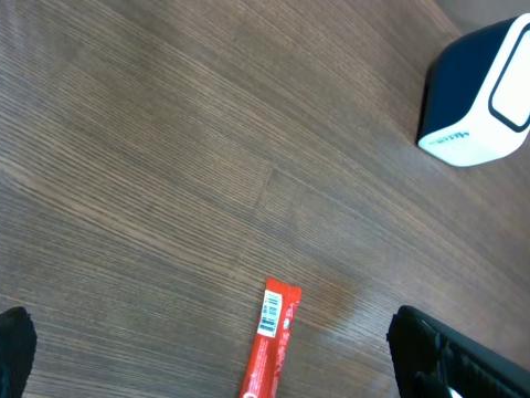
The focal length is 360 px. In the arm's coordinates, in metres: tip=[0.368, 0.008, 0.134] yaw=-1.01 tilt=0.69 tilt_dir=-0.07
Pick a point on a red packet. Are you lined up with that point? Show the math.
Red packet: pixel (283, 294)
Spot straight below the gripper: (109, 270)
Gap right in the picture ≈ 0.135 m
Gap up in the picture ≈ -0.024 m
Picture right, in the arm's axes = (cos(yaw), sin(yaw)) = (cos(-1.01), sin(-1.01)) = (0.532, -0.847)
Picture up, in the arm's axes = (-sin(yaw), cos(yaw)) = (0.847, 0.532)
Move = gap right × picture right + gap up × picture up = 0.135 × (0.532, -0.847) + (-0.024) × (0.847, 0.532) = (0.051, -0.127) m
New position = tip + move = (0.368, 0.008) + (0.051, -0.127) = (0.419, -0.119) m
Length of the move = √(0.051² + (-0.127)²) = 0.137 m
Lined up (within 0.02 m)? 0.137 ≥ 0.02, so no
